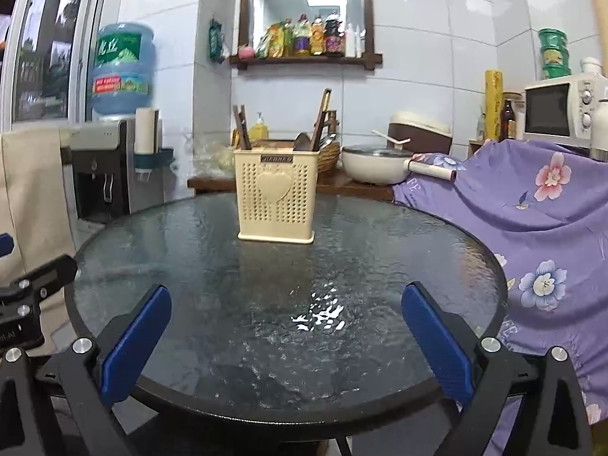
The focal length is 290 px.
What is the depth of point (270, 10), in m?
1.33
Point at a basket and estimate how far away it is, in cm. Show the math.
Location: (276, 183)
Edge pixels: (271, 241), (276, 149)
Size in pixels = sqrt((276 - 271)^2 + (241 - 149)^2) = 92 px
Physical size: about 15.9 cm
Distance = focal length * physical size / size in pixels = 290 * 15.9 / 92 = 50.1 cm
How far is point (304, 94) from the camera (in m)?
1.40
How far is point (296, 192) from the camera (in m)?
0.47
